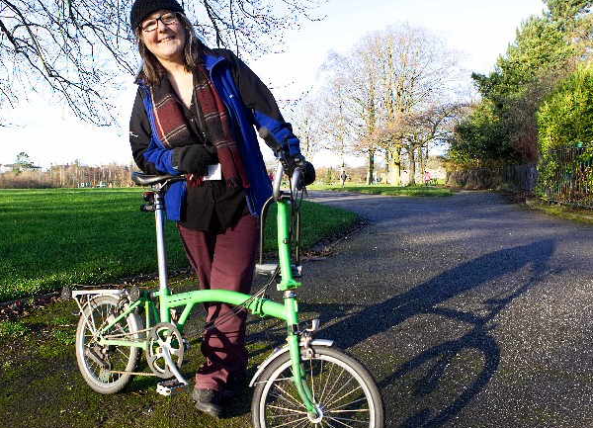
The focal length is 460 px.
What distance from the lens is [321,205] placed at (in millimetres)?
16025

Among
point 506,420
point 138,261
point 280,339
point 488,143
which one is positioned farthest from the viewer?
point 488,143

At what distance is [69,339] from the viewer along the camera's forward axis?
3591 mm

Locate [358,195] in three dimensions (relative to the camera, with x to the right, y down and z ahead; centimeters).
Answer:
(368, -112, 2737)

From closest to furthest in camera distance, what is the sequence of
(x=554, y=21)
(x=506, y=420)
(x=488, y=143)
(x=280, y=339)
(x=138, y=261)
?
(x=506, y=420) → (x=280, y=339) → (x=138, y=261) → (x=488, y=143) → (x=554, y=21)

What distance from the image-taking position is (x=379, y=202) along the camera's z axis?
1970cm

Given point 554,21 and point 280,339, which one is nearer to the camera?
point 280,339

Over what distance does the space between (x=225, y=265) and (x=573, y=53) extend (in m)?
35.3

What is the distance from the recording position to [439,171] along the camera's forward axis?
67413 mm

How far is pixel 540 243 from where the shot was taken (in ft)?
25.2

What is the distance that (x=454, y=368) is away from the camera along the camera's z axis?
10.4ft

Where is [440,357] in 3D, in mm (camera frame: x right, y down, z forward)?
(1046, 1044, 3320)

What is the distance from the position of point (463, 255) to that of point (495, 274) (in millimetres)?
1120

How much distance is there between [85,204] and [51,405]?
1463 cm

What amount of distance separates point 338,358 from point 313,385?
0.27 meters

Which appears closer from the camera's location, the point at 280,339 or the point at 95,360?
the point at 95,360

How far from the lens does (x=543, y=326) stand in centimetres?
390

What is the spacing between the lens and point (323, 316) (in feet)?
13.7

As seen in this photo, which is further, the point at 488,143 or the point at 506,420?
the point at 488,143

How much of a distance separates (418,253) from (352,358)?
522 centimetres

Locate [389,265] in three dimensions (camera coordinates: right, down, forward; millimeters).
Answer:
(1268, 700, 6214)

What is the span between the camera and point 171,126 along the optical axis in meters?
2.55

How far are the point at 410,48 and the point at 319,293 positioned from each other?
1447 inches
